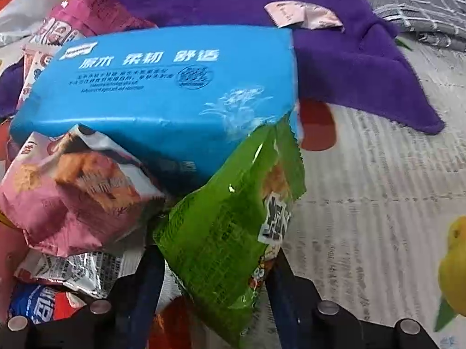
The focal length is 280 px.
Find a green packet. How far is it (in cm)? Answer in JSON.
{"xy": [220, 239], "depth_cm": 8.6}
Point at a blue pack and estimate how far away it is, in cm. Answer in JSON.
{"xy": [176, 95], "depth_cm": 11.7}
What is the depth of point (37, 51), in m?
0.171
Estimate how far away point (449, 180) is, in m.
0.145
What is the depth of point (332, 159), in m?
0.162
